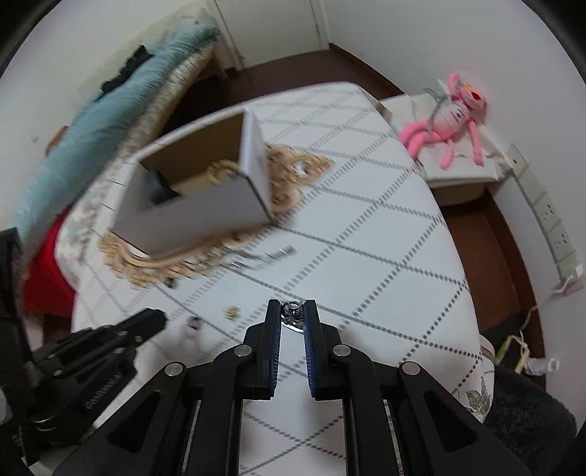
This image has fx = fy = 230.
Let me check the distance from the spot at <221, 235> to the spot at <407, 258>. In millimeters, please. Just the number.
186
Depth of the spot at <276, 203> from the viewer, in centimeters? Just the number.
23.5
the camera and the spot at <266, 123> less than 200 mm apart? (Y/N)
N.
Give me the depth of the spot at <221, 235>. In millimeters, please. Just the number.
234
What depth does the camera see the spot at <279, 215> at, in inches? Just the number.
9.0
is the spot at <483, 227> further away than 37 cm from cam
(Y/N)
Y.
